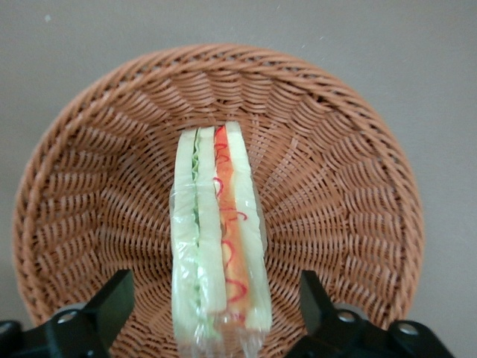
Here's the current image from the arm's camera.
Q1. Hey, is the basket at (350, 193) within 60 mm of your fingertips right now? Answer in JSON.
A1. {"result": false}

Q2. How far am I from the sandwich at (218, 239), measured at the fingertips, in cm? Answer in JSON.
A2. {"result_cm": 2.2}

